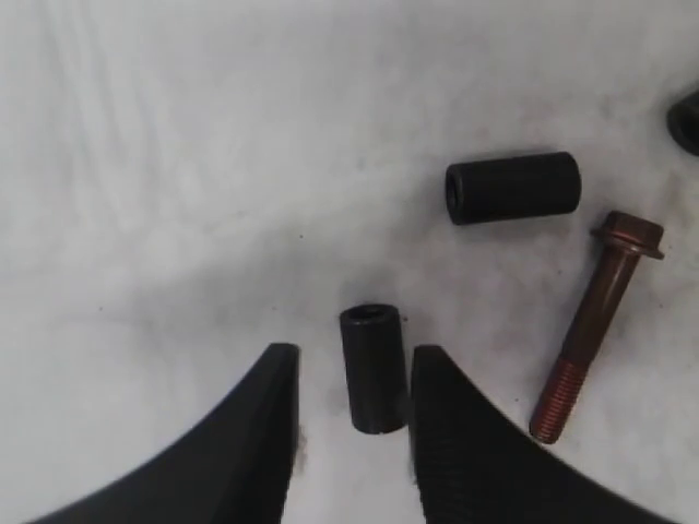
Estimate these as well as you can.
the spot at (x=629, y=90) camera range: 161 mm
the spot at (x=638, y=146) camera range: 164 mm
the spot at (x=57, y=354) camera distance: 166 mm
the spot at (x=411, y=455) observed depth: 175 mm
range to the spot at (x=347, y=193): 162 mm
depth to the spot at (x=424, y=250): 165 mm
